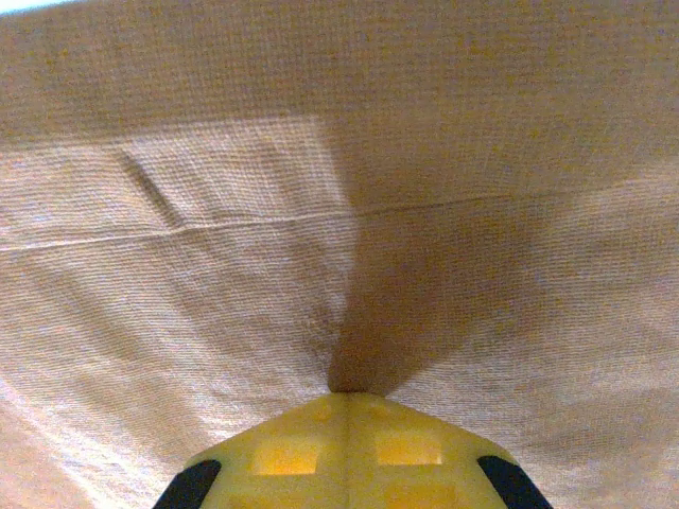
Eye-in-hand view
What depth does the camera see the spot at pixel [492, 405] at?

about 0.097 metres

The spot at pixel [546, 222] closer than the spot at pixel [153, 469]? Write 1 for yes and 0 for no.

1

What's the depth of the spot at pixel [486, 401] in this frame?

about 0.096 metres

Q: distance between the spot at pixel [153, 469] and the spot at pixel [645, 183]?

about 0.136 metres

